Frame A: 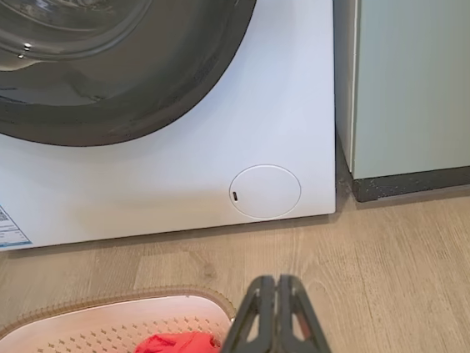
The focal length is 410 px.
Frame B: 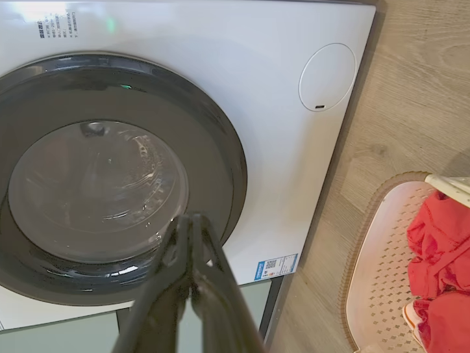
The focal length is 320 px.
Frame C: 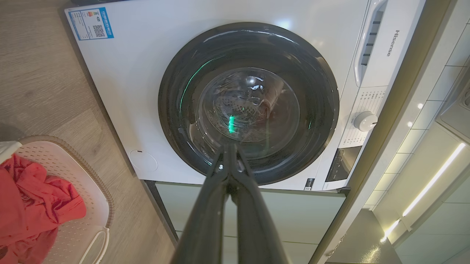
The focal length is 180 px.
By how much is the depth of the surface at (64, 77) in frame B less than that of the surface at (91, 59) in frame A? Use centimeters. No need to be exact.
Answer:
14 centimetres
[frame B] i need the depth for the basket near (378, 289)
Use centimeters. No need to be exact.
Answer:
About 51 centimetres
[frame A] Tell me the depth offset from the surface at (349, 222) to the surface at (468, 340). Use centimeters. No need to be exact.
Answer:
About -20 centimetres
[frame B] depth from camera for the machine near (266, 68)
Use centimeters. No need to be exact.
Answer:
About 52 centimetres
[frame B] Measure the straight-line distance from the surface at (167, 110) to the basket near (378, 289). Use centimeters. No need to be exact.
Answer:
About 41 centimetres
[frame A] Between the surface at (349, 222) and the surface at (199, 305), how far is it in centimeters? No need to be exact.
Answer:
About 34 centimetres
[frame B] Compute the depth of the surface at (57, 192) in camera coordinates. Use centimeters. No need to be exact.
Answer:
About 50 centimetres
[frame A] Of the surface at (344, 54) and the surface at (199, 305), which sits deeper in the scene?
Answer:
The surface at (344, 54)
